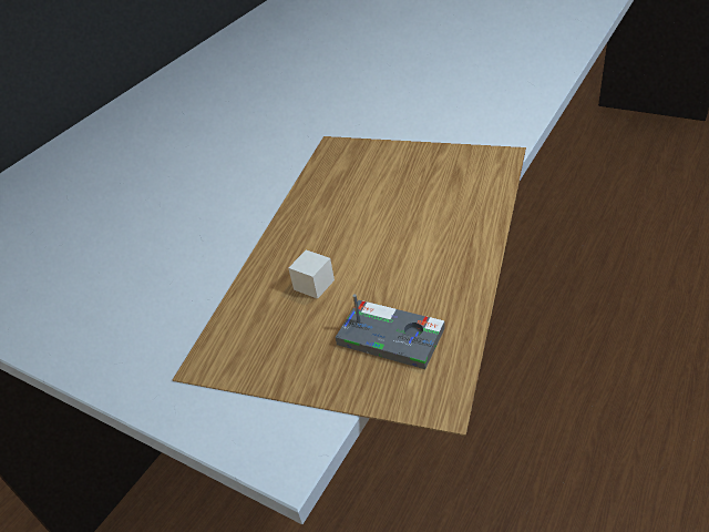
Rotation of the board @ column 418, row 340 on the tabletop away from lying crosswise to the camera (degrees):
25°
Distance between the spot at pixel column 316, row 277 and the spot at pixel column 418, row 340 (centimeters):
15.5 cm
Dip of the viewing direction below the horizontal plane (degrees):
41°
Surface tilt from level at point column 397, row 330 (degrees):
0°
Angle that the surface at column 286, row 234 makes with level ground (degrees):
0°
